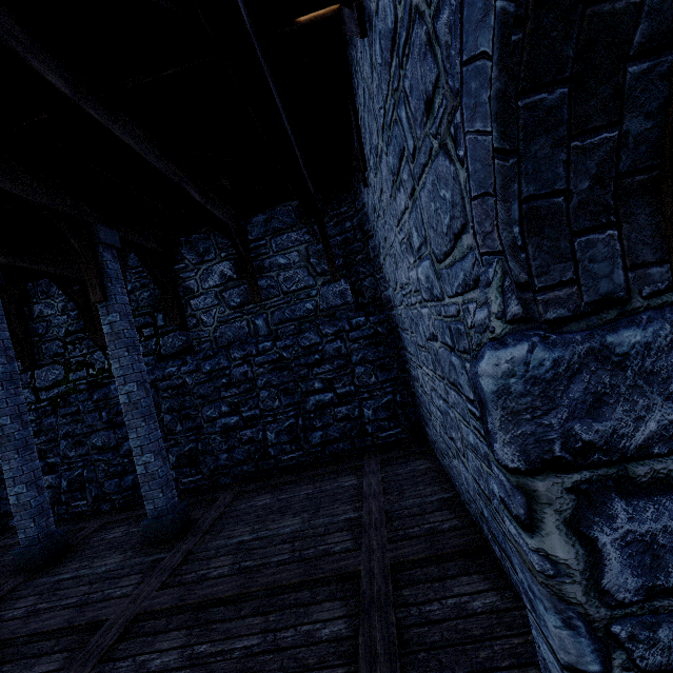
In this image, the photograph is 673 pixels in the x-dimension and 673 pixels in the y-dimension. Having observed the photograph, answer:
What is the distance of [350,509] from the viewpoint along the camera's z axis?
16.6 feet

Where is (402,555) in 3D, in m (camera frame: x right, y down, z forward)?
(0.72, 2.39, 3.67)

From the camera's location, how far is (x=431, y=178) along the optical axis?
2.24 metres

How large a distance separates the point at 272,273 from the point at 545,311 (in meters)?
7.22

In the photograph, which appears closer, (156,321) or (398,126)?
(398,126)

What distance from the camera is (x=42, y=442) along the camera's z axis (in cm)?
858

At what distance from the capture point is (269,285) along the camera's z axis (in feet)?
26.2

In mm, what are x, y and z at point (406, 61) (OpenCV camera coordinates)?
(439, -1735, 2130)

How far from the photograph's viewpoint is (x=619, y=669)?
128 cm

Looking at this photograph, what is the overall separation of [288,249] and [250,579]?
6.34 meters

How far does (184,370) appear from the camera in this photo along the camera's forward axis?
790 centimetres

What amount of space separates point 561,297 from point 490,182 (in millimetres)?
513

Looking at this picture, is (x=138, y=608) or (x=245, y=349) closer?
(x=138, y=608)

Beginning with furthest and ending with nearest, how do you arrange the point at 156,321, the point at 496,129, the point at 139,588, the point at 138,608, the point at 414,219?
the point at 156,321
the point at 139,588
the point at 138,608
the point at 414,219
the point at 496,129

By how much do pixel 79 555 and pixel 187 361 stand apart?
401 cm

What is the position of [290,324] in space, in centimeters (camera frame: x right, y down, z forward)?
(-109, -28, 795)

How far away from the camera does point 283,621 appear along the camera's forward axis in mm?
3220

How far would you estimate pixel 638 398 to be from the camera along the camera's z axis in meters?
1.27

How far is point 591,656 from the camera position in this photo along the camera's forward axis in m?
1.30

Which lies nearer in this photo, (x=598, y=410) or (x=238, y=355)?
(x=598, y=410)

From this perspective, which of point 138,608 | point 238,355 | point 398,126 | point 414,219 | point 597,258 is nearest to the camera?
point 597,258

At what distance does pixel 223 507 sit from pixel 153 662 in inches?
125

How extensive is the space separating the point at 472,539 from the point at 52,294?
10599 millimetres
